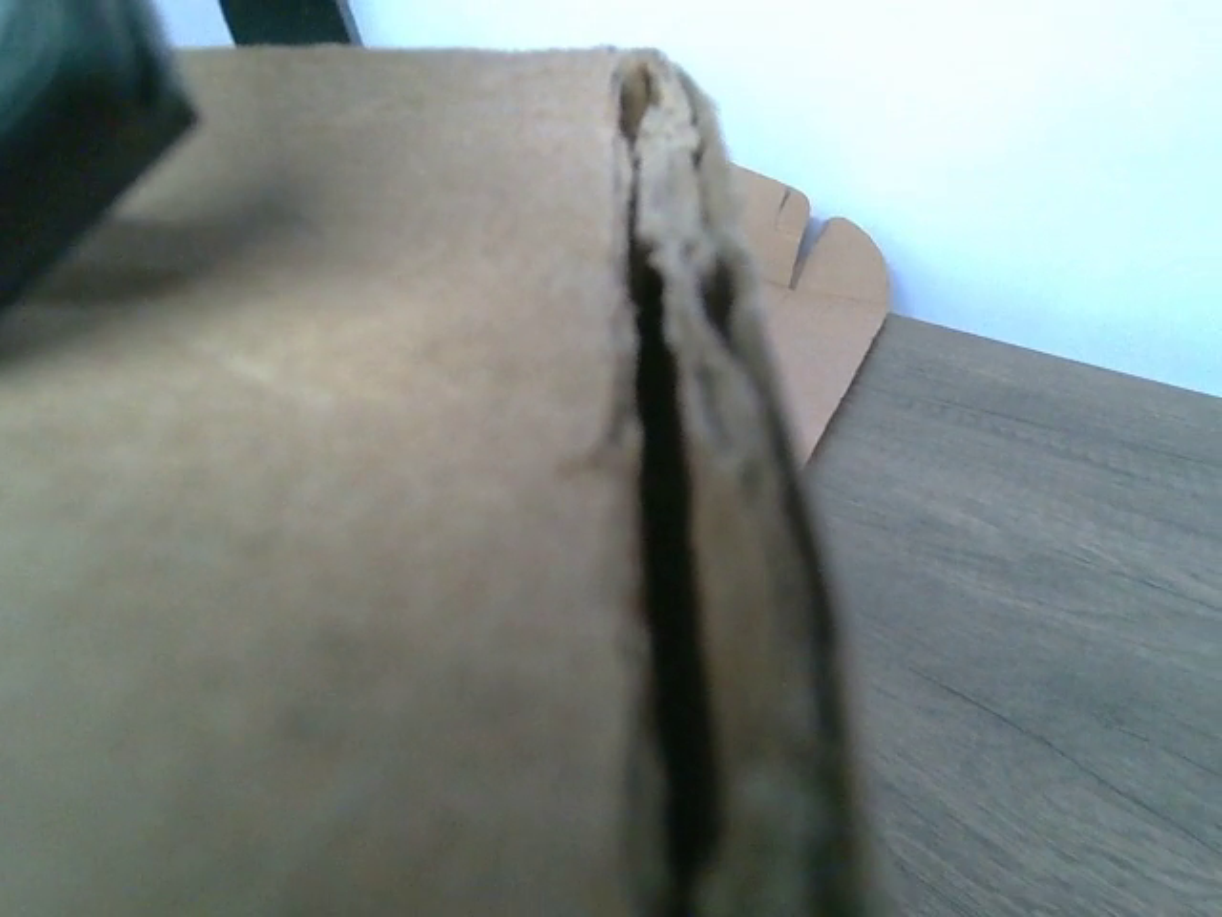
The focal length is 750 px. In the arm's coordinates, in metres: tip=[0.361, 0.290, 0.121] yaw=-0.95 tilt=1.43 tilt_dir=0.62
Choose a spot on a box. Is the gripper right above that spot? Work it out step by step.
Box: pixel (821, 306)
Where the gripper would land: below the picture
Error right in the picture ≈ 0.121 m
Error up in the picture ≈ 0.356 m
Picture right, in the arm's axes = (cos(yaw), sin(yaw)) = (cos(-0.95), sin(-0.95)) = (0.582, -0.813)
Picture up, in the arm's axes = (-sin(yaw), cos(yaw)) = (0.813, 0.582)
Move = error right × picture right + error up × picture up = 0.121 × (0.582, -0.813) + 0.356 × (0.813, 0.582) = (0.360, 0.109) m
Goal = tip + move = (0.361, 0.290) + (0.360, 0.109) = (0.721, 0.399) m
Length of the move = √(0.360² + 0.109²) = 0.376 m
Lined up (within 0.02 m)? 0.376 ≥ 0.02, so no
